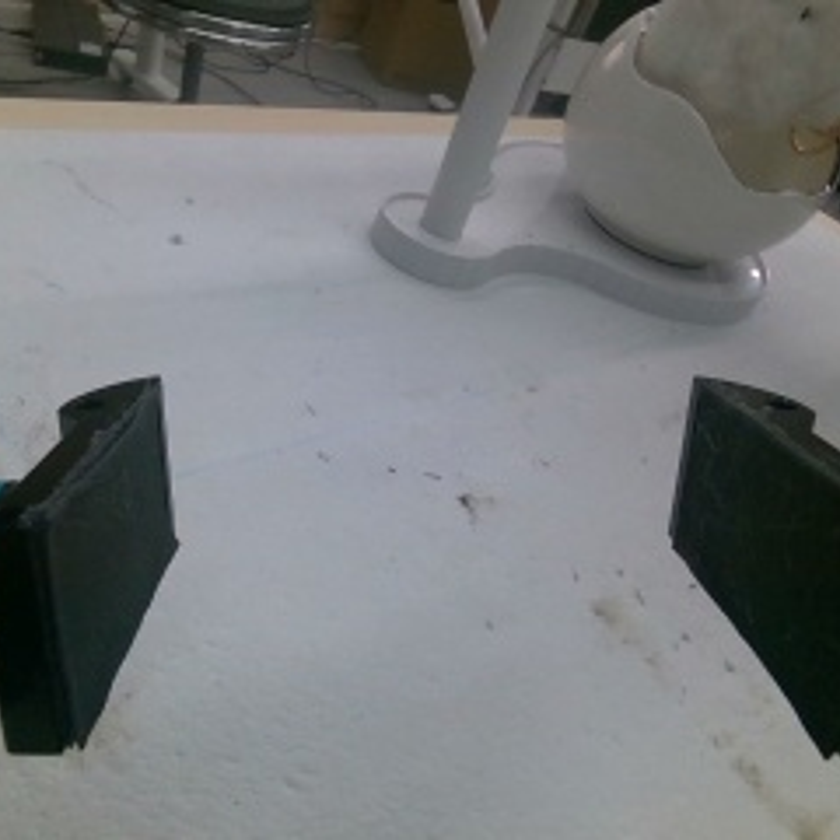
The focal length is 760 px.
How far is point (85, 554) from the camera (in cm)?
7.7
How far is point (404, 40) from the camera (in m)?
2.463
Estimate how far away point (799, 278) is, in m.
0.475
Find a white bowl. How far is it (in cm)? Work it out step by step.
Location: (670, 201)
Endpoints: (585, 79), (750, 254)
Size in pixels = sqrt((750 - 585)^2 + (254 - 79)^2) = 241 px
Actual size: about 11.7 cm
Depth = focal length * actual size / size in pixels = 760 * 11.7 / 241 = 36.9 cm
